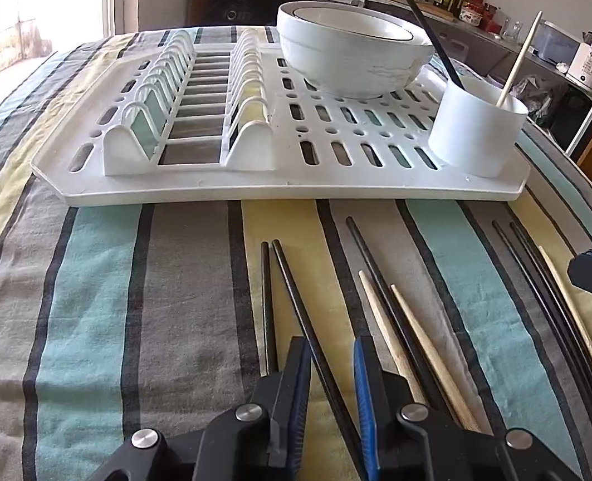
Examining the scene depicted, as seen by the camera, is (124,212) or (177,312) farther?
(124,212)

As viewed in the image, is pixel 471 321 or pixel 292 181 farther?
pixel 292 181

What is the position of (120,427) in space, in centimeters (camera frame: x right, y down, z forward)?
(-7.1, 7.1, 10.7)

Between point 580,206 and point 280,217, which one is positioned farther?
point 580,206

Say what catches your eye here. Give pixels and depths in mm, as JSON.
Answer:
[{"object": "drying rack", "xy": [284, 181], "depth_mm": 201}, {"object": "striped tablecloth", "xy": [106, 292], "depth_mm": 147}]

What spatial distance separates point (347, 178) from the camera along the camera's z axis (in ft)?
0.69

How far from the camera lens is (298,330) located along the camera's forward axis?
147 millimetres

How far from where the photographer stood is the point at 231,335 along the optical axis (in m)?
0.14

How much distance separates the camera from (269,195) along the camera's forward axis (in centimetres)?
18.8

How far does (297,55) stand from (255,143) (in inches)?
5.27

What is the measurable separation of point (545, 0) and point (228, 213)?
5.843 feet

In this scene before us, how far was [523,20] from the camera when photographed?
1081 mm

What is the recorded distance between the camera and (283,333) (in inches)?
5.72

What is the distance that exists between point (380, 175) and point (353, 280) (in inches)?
3.30

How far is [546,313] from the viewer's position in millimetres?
167

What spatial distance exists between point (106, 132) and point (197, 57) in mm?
245

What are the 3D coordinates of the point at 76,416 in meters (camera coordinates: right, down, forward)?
(-0.093, 0.069, 0.105)

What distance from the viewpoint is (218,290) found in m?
0.16
